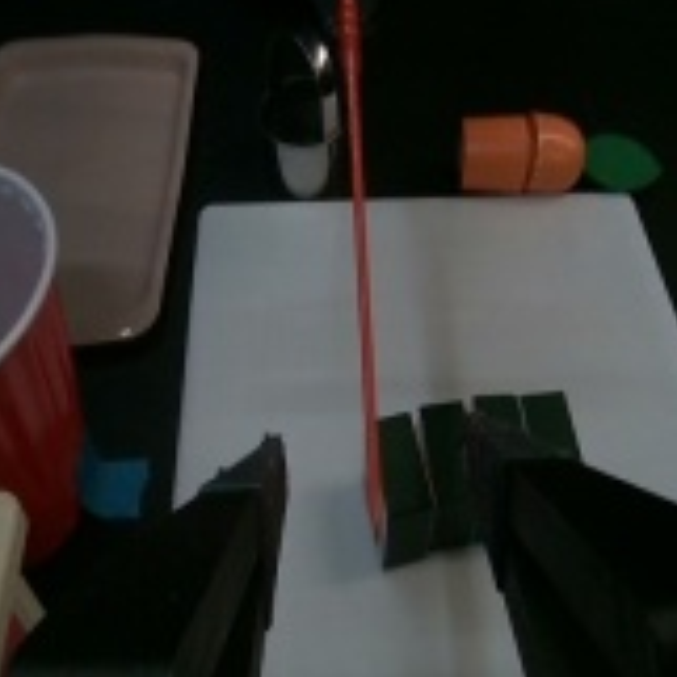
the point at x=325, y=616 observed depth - 30 centimeters
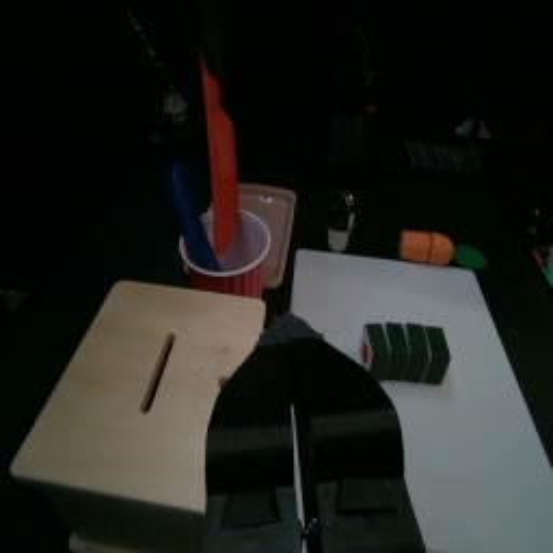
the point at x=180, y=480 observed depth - 19 centimeters
